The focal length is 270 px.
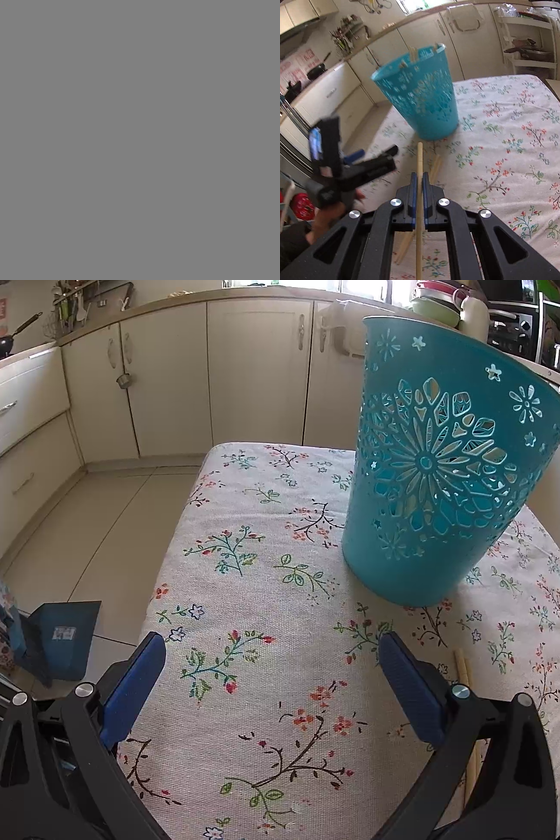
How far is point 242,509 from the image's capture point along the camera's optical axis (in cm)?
21.5

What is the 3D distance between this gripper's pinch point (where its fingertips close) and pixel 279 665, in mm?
21

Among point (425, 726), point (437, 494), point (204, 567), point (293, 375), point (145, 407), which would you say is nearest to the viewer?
point (425, 726)

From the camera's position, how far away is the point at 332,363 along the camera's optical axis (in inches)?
28.89

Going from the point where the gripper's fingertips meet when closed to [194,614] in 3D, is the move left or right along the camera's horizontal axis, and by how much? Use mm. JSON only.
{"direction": "left", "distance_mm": 45}

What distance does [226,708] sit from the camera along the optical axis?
0.371ft

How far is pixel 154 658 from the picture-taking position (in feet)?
0.317

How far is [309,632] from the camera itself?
0.147 meters

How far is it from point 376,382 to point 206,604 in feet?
0.495

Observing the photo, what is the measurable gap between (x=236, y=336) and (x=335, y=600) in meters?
0.966

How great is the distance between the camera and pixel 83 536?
784mm

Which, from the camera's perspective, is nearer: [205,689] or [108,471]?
[205,689]

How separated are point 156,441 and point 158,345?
0.434 meters

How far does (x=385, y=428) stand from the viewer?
10.5 centimetres

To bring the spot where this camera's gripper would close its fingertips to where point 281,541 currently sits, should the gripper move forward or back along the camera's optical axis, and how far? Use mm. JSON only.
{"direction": "forward", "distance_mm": 63}

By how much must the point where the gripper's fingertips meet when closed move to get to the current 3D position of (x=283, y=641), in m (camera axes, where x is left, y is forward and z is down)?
(-0.007, 0.012, 0.010)

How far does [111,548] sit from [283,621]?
2.706ft

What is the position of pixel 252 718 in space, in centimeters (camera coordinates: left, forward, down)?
(1.3, 11.2, 7.6)

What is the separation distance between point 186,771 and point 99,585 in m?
0.748

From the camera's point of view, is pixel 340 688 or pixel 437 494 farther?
pixel 340 688

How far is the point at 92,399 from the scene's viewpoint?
2.569 feet

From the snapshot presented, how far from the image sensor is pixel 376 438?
0.113 meters

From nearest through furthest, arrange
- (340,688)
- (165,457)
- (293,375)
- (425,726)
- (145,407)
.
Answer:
(425,726) → (340,688) → (293,375) → (145,407) → (165,457)

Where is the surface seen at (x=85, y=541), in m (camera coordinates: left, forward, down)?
(0.696, 0.766, -0.065)

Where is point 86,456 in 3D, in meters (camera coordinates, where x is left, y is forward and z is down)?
(0.980, 1.007, -0.528)

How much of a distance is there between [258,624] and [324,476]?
17.6cm

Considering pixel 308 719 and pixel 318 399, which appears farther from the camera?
pixel 318 399
